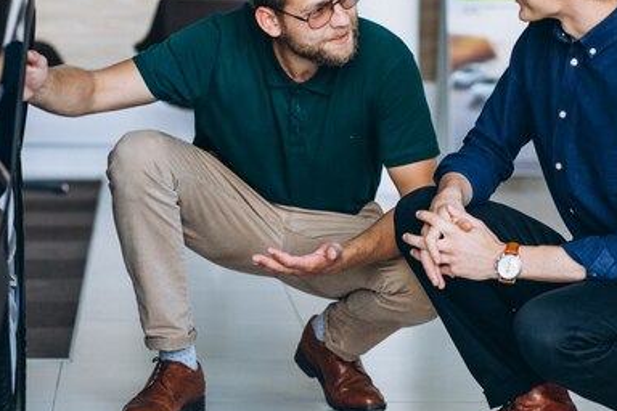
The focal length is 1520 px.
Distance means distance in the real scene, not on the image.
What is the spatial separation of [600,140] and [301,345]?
0.91 metres

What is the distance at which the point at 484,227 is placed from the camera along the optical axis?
252 centimetres

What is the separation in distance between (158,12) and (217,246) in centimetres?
367

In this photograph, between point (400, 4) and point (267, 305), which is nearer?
point (267, 305)

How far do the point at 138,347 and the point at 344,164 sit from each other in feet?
2.65

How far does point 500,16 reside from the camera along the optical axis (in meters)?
6.77

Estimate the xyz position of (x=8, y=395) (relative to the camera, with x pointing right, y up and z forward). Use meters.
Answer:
(-0.46, -0.29, 2.35)

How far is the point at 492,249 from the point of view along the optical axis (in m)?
2.48

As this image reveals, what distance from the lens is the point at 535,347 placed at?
243 centimetres

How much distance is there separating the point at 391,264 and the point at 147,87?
0.59m

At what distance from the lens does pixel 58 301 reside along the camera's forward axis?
13.5 ft

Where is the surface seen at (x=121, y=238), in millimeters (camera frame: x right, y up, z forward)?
(-357, -63, 2894)

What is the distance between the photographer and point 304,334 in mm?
3157

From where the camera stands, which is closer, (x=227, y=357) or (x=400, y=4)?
(x=227, y=357)

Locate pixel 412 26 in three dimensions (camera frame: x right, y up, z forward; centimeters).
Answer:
(44, 75, 639)

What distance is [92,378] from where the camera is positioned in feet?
10.5

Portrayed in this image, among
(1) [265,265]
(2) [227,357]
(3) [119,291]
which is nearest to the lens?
(1) [265,265]

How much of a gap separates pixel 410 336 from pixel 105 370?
31.2 inches

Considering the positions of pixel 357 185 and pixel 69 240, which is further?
pixel 69 240

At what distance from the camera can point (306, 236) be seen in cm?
301

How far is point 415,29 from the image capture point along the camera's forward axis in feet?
21.0

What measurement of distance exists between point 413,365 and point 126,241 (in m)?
0.82

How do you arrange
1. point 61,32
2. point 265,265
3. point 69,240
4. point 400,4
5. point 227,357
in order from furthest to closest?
1. point 61,32
2. point 400,4
3. point 69,240
4. point 227,357
5. point 265,265
